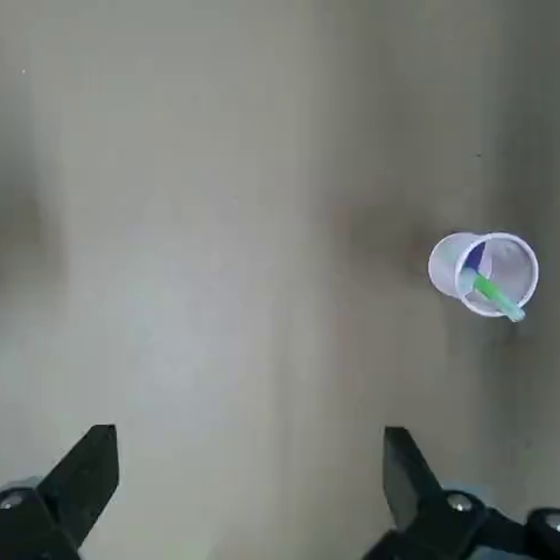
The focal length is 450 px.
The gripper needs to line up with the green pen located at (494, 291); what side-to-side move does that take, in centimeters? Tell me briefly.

My estimate is 23.4 cm to the right.

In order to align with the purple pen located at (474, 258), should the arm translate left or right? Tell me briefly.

Going by the photo, right.

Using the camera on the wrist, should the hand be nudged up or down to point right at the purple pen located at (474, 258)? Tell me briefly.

Camera frame says up.

